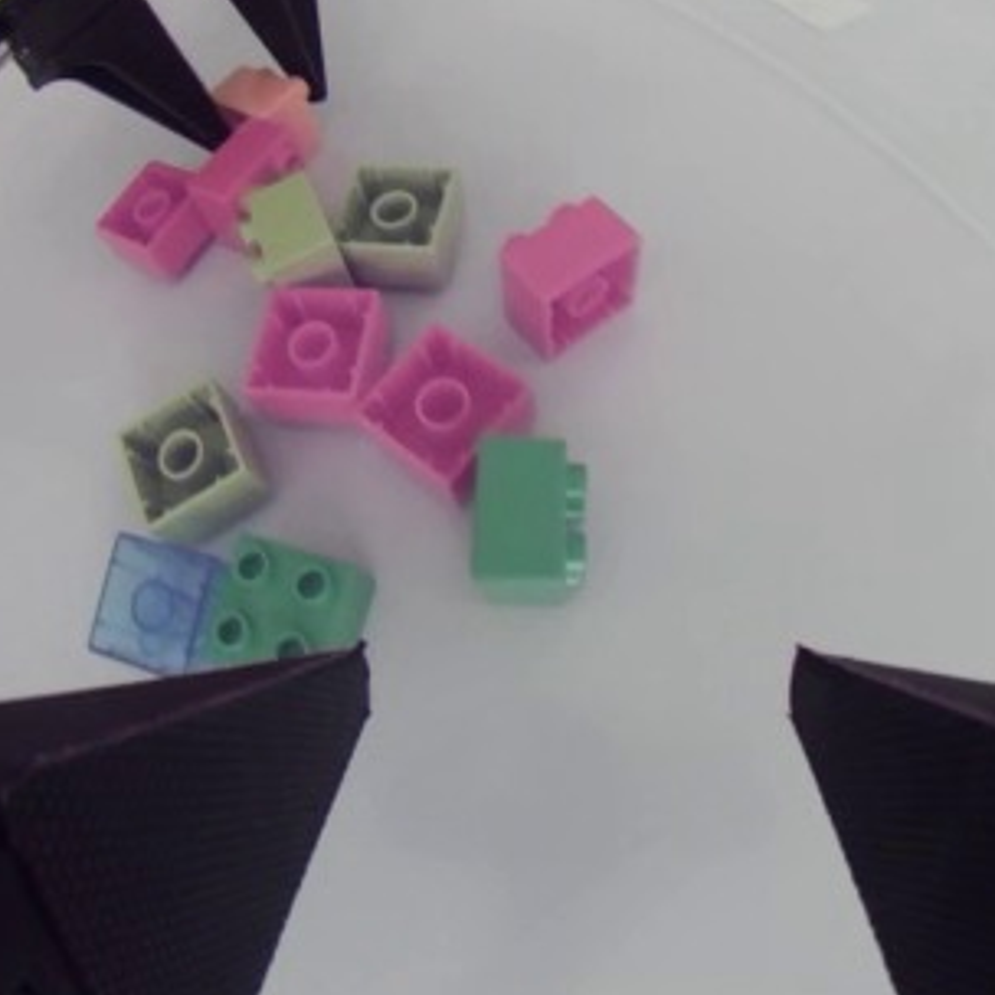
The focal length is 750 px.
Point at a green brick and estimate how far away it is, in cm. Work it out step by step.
Pixel: (528, 515)
Opposite edges: (472, 520), (584, 520)
Size in pixels = 584 − 472 = 112 px
Actual size ≈ 2.4 cm
Distance from the camera = focal length × actual size / size in pixels = 750 × 2.4 / 112 = 16.1 cm
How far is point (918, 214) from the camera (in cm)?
22.4
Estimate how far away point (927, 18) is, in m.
0.27
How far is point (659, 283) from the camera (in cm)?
21.0
